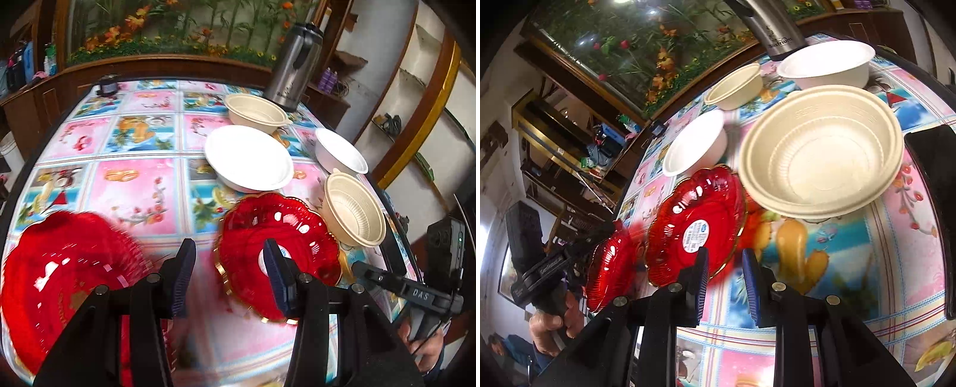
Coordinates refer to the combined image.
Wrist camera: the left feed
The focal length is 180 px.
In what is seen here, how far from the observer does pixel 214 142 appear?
0.26 m

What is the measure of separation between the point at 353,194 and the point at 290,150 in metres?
0.16

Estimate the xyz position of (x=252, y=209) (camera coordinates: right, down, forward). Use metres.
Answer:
(0.029, 0.017, 0.227)

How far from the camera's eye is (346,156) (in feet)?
1.26

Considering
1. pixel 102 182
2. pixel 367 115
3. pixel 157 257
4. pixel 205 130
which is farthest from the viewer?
pixel 367 115

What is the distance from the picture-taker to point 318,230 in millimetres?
227

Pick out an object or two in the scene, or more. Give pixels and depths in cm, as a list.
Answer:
- steel flask (293, 66): 39.3 cm
- ribbed cream bowl (354, 209): 30.1 cm
- table (140, 190): 22.5 cm
- smooth white bowl (250, 157): 30.4 cm

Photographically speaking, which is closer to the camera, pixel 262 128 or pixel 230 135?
pixel 230 135

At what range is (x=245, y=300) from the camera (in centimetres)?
14.7

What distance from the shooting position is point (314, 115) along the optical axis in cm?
59.9

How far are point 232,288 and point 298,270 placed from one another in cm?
9.0

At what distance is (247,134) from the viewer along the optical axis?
0.29 m

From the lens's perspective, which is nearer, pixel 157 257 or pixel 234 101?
pixel 157 257

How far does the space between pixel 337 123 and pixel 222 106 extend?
1.55 meters

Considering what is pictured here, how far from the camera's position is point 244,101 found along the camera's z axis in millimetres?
414

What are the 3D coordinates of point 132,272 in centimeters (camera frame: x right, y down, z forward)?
(-8.5, 6.8, 13.6)

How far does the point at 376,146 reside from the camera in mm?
1051

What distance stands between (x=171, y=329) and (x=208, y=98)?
505 mm
